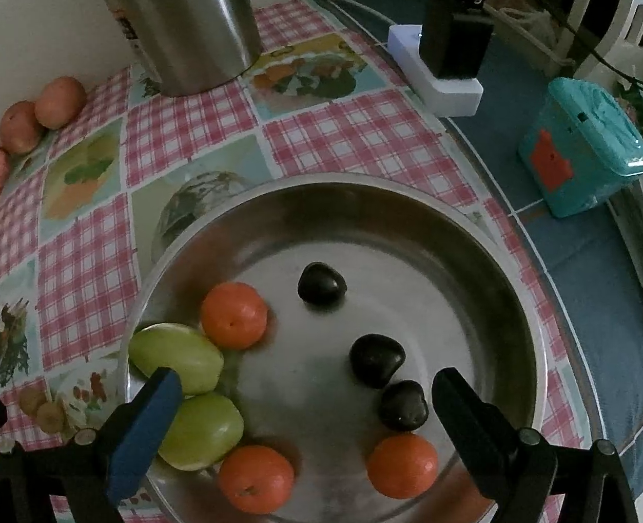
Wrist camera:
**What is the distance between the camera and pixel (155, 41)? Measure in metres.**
Approx. 0.195 metres.

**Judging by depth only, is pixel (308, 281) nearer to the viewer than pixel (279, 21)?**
Yes.

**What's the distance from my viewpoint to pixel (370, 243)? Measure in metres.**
Approx. 0.185 metres.

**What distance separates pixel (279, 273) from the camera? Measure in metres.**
Approx. 0.186 metres.

